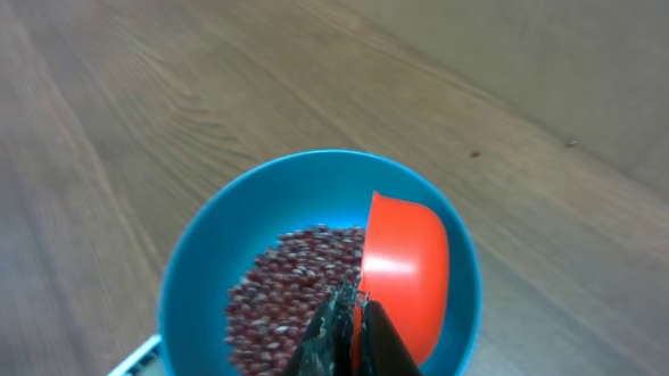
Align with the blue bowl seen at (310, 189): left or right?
Measured against the claw, the blue bowl seen at (310, 189) lies left.
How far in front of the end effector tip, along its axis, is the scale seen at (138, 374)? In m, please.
The axial distance from the jaws to the scale seen at (138, 374) is 0.099 m.
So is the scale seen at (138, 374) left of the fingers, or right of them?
Compared with the jaws, the scale seen at (138, 374) is off to the left.
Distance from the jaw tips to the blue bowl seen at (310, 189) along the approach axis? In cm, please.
To be level with the blue bowl seen at (310, 189), the gripper must still advance 16.2 cm.
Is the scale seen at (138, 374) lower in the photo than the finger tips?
Yes.
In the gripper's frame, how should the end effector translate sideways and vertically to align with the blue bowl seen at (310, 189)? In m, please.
The alignment correction needed for the blue bowl seen at (310, 189) in the gripper frame is 0.037 m left and 0.040 m down.
